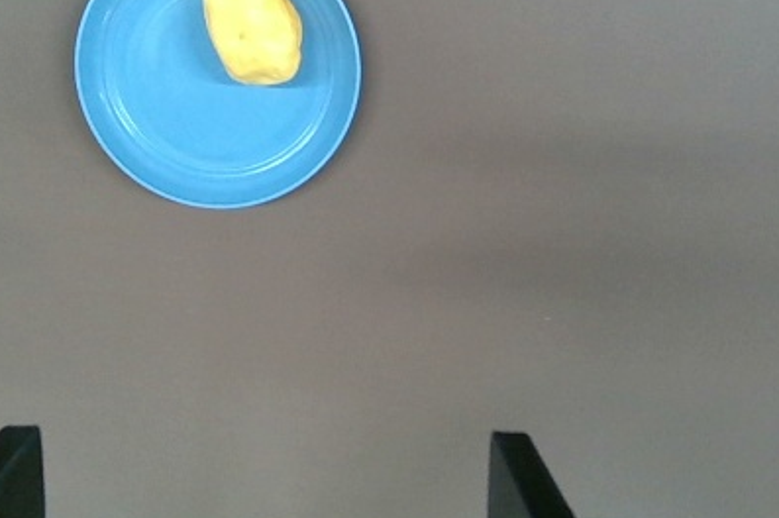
**Looking at this shot, are the fingertips on the right side of the potato? Write 1 for yes and 0 for no.**
1

**Moving 0.2 metres along the pointing direction, do the gripper's fingertips overshoot the plate at (181,118)? Write 1 for yes and 0 for no.**
0

**in the photo, does the plate at (181,118) have to go down or up to get to the potato?**
Up.

**would moving the plate at (181,118) left put more distance between it and the gripper? Write 1 for yes and 0 for no.**
1

